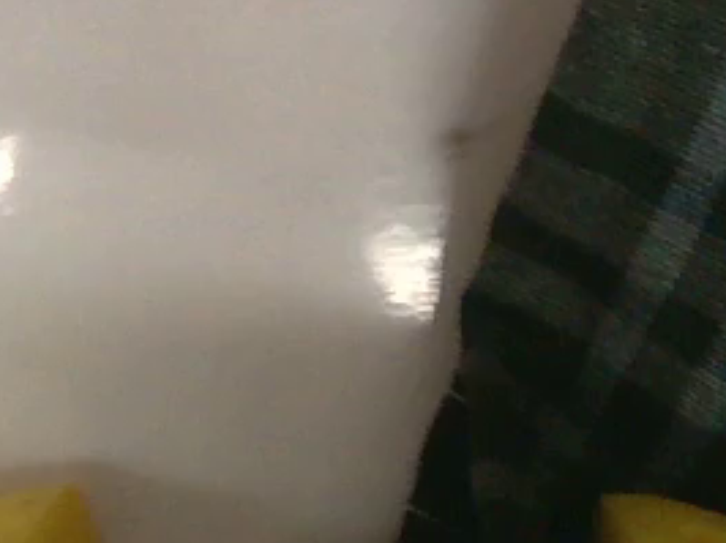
[request] What depth would a depth sensor at the camera report for point <211, 282>?
[reply] It's 9.4 cm away.
[request] Work out how far point <637, 454> is from the camera's viewpoint.
[reply] About 8.8 cm from the camera.
[request] what is distance of point <304, 336> to the camera
[reply] Its depth is about 9.6 cm.
[request] Please report the distance between the lens and point <470, 184>.
[reply] Its depth is about 9.7 cm.
[request] Quick one: depth of point <197, 495>?
[reply] Looks like 9.6 cm.
[request] I'd like the distance from the camera to point <28, 358>.
[reply] That's 9.2 cm.
[request] Tell me the distance from the viewpoint to point <208, 105>.
[reply] The camera is 9.1 cm from point <208, 105>.
